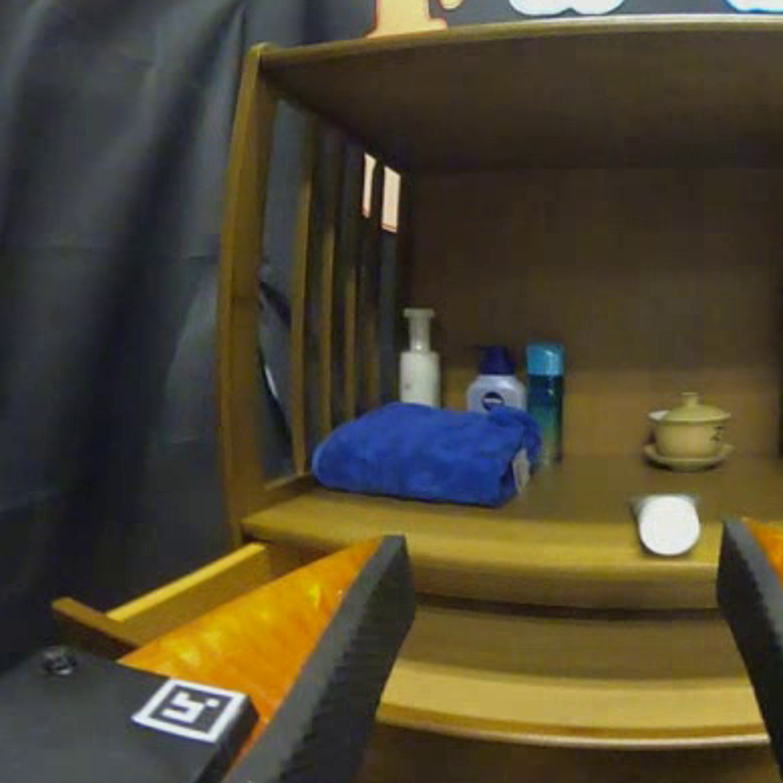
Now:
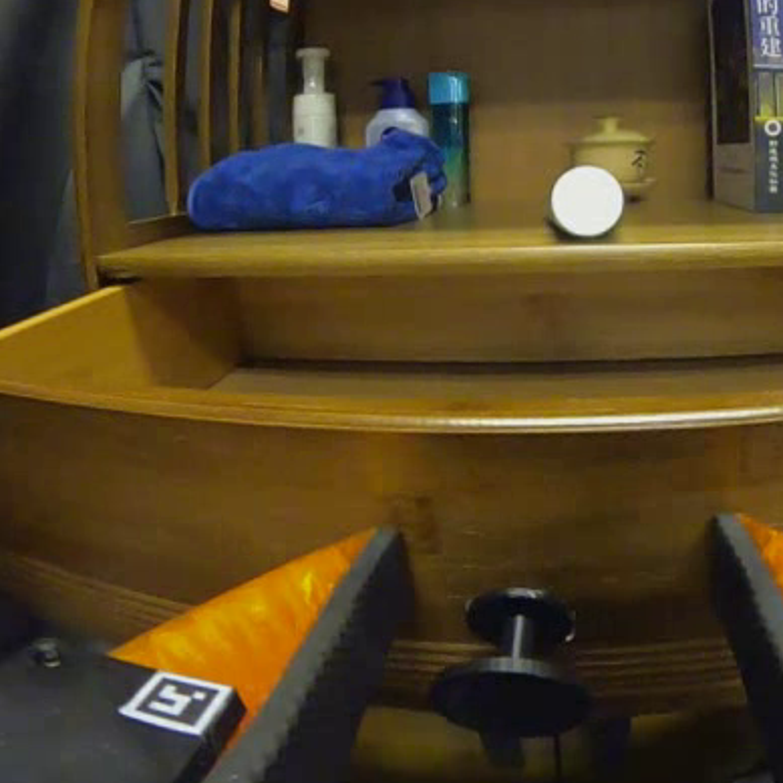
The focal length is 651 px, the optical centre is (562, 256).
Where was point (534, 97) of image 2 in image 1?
[623, 362]
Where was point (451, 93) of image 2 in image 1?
[548, 365]
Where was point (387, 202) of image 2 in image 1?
[494, 490]
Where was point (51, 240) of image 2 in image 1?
[156, 416]
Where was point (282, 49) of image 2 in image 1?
[390, 300]
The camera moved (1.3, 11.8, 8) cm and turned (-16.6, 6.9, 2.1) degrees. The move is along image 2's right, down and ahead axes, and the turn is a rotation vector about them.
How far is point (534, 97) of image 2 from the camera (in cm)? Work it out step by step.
Match in image 1: (623, 362)
Lens distortion: too large to triangulate
Estimated depth ≈ 70.6 cm
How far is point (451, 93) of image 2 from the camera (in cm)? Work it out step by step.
Match in image 1: (548, 365)
Lens distortion: too large to triangulate
Estimated depth ≈ 63.6 cm
